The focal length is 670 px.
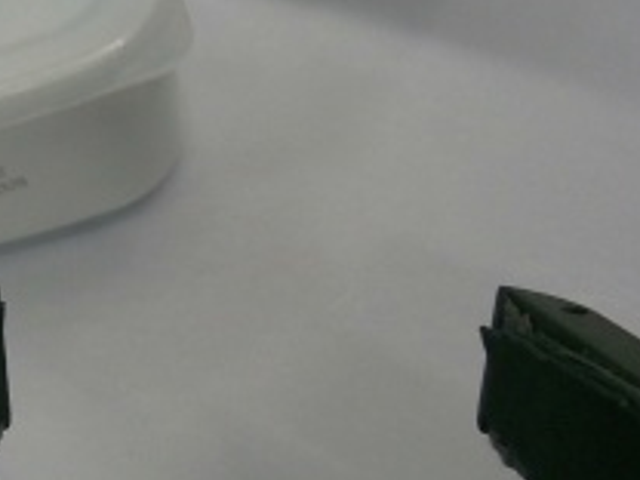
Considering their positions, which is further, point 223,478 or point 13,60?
point 223,478

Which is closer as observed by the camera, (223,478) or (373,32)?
(223,478)

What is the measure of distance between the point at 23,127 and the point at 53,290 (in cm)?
5.3

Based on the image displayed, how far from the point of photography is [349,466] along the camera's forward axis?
6.14 inches

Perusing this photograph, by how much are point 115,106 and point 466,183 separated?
9.9cm

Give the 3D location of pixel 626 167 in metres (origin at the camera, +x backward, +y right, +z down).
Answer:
(-0.200, 0.080, -0.019)

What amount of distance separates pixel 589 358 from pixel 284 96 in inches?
5.51

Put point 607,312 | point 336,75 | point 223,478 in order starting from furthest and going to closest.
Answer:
point 336,75
point 607,312
point 223,478

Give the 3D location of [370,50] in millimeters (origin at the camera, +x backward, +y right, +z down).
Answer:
(-216, 14, -57)

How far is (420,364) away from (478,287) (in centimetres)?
2.6

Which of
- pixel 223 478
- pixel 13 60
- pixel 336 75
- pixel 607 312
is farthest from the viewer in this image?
pixel 336 75

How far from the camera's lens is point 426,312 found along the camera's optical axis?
0.176 meters

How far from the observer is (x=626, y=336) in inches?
3.54

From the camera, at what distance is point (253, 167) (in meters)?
0.194

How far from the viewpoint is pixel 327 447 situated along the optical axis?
15.8 centimetres

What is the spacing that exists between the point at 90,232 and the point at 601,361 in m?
0.137

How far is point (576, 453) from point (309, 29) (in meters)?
0.167

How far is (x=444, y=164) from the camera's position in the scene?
19.8 cm

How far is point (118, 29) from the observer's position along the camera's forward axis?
0.433 feet

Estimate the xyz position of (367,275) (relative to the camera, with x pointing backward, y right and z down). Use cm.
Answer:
(-18.0, 1.2, 0.9)

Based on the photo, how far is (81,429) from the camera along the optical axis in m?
0.154

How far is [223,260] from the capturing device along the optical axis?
179 millimetres

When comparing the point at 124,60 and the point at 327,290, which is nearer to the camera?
the point at 124,60
